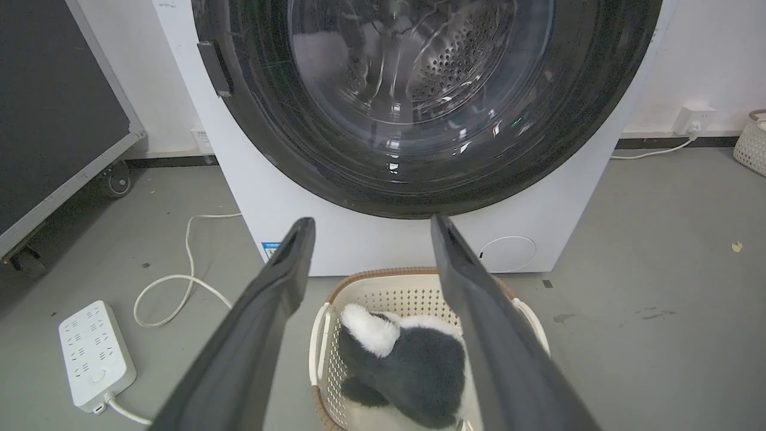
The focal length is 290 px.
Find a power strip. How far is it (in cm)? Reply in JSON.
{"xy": [97, 358], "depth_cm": 53.5}
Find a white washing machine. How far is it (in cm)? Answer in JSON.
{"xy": [395, 111], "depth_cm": 43.6}
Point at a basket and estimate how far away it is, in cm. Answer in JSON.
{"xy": [400, 291], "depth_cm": 50.6}
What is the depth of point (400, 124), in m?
0.45
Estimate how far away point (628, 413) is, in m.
0.44
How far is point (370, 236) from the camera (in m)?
0.55
